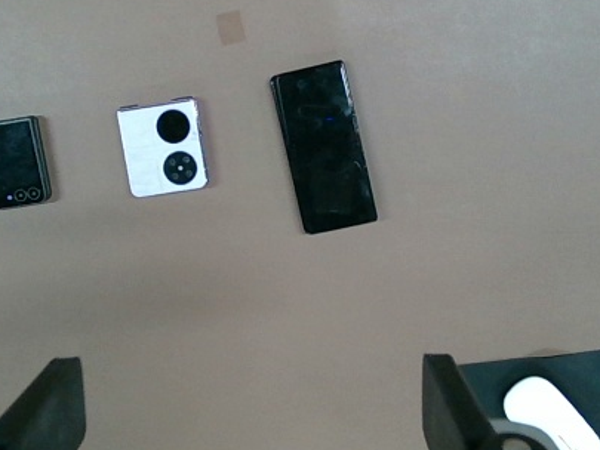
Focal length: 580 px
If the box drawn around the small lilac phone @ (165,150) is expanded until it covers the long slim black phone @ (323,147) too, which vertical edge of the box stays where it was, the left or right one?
Left

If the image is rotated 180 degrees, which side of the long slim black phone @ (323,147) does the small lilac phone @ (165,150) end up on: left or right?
Right

